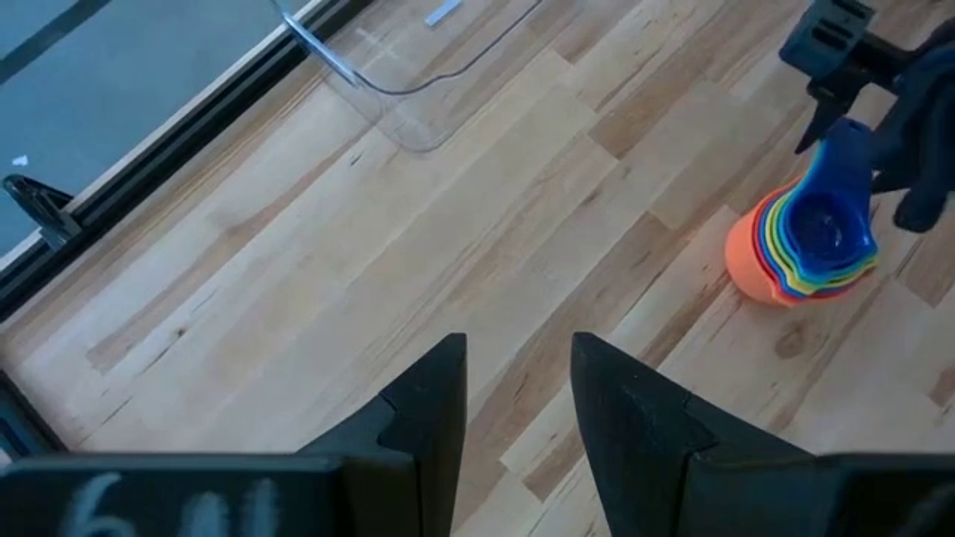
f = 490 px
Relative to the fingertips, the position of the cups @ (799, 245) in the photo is higher.
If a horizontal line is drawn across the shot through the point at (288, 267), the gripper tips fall below it.
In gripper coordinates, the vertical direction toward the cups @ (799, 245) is down.
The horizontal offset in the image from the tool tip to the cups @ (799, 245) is 20.4 centimetres right.
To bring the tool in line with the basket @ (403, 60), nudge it left.
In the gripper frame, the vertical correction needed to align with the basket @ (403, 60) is 8.7 centimetres up.
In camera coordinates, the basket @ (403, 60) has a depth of 43.9 centimetres.
